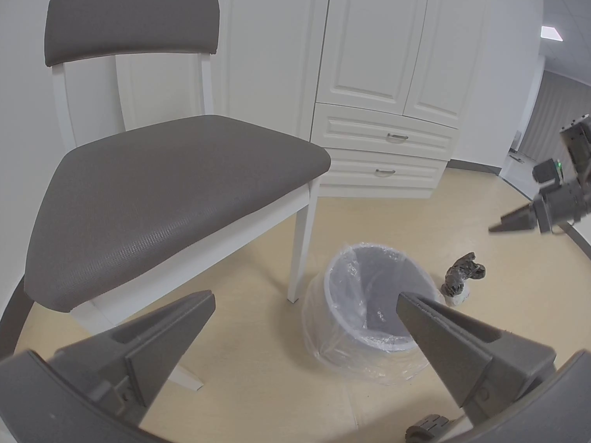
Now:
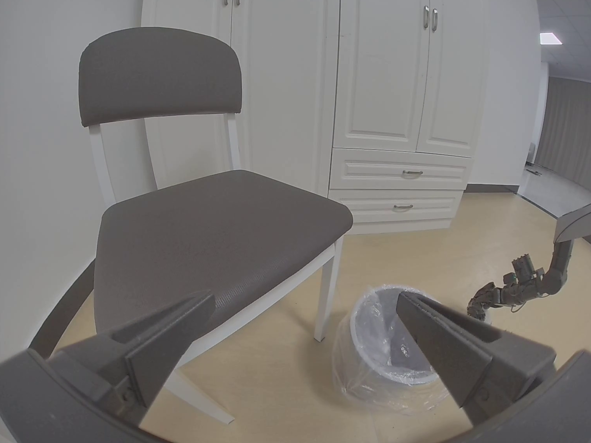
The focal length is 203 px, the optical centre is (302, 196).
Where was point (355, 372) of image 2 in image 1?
[329, 335]
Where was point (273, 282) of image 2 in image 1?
[229, 216]
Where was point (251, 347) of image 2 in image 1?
[221, 308]
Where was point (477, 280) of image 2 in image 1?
[455, 251]
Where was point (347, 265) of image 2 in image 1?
[324, 227]
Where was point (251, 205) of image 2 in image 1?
[217, 141]
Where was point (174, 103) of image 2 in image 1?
[142, 38]
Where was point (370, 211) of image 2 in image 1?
[351, 173]
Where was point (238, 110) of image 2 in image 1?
[214, 50]
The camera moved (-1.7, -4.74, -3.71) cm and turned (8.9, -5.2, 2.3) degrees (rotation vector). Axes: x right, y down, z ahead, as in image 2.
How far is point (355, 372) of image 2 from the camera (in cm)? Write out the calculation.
Match in image 1: (329, 335)
Lens distortion: too large to triangulate
Depth by eye ≈ 28.6 cm
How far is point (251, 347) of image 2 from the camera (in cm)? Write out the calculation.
Match in image 1: (221, 308)
Lens distortion: too large to triangulate
Depth by eye ≈ 48.5 cm
